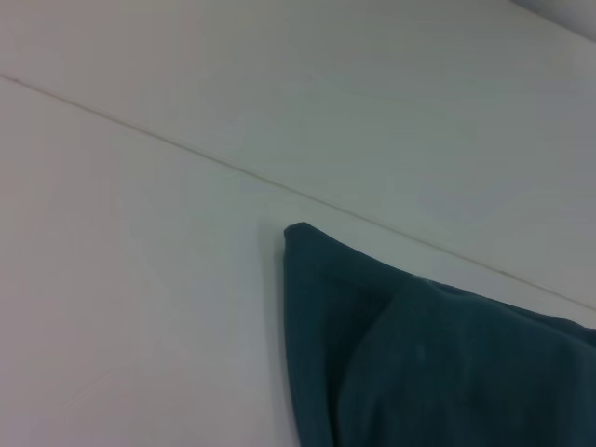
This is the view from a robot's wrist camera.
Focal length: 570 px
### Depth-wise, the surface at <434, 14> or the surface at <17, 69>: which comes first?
The surface at <17, 69>.

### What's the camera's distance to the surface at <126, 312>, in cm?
22.1 centimetres.

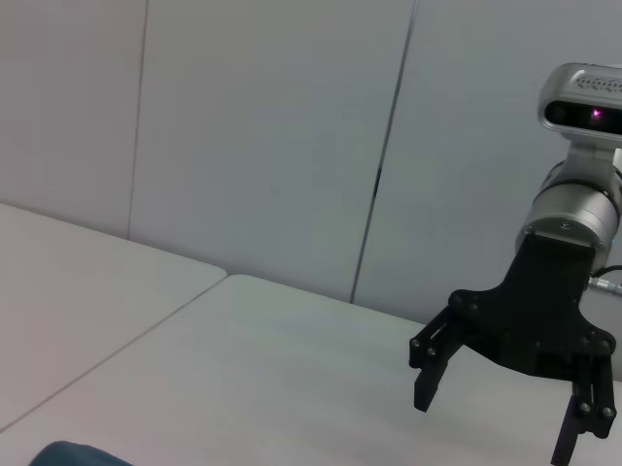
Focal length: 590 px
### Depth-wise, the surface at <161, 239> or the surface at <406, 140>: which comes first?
The surface at <406, 140>.

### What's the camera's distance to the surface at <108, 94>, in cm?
94.8 centimetres.

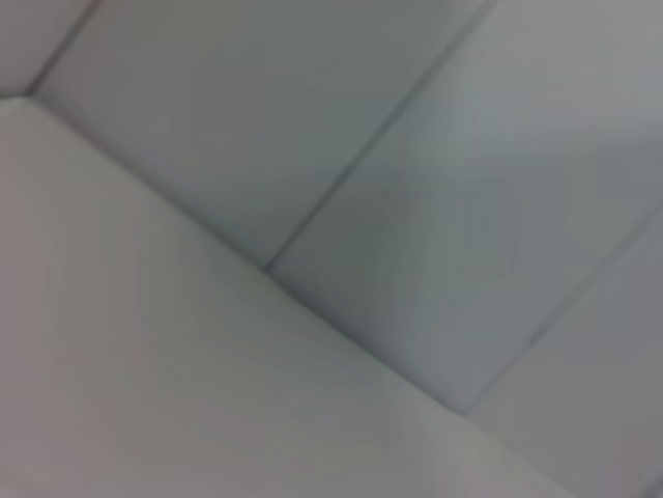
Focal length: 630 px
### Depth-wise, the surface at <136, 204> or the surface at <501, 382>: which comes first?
The surface at <136, 204>.

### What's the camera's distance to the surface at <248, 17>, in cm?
82.8 centimetres.

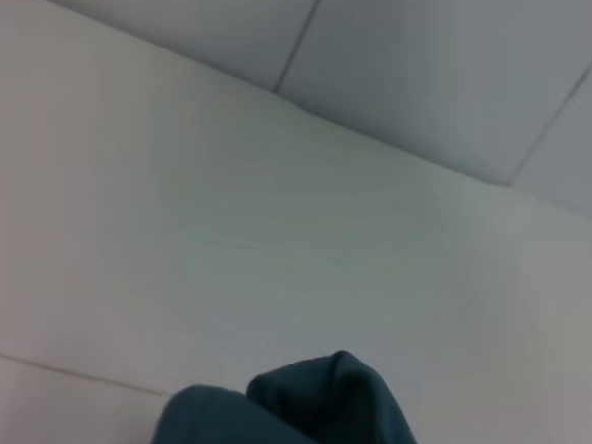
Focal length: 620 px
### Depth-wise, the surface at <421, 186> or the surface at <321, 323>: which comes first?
The surface at <321, 323>.

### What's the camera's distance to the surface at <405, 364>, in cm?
48.4 centimetres.

